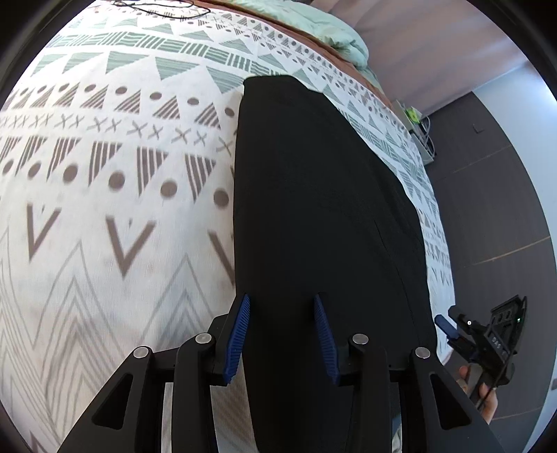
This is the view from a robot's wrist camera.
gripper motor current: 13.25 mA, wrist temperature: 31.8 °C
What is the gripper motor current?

13.25 mA

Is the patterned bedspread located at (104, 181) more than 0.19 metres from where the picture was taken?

No.

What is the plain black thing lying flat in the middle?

It is a piece of black fabric, probably a garment.

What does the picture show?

A wide-angle view from above of a gripper with blue-tipped fingers over a black cloth item laid on a bed with a white and green geometric-patterned cover.

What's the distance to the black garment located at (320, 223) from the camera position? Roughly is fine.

0.17 metres.

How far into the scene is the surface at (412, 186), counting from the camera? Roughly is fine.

0.51 metres.

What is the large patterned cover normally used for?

Covering a bed

